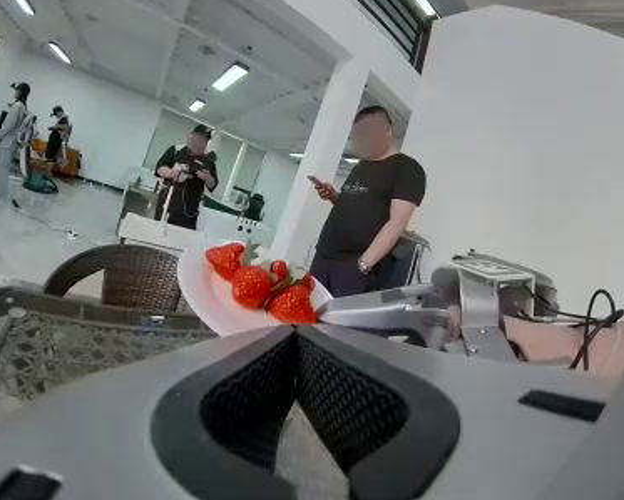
Give the pixel coordinates of the plate. If it isn't there, say unknown.
(230, 300)

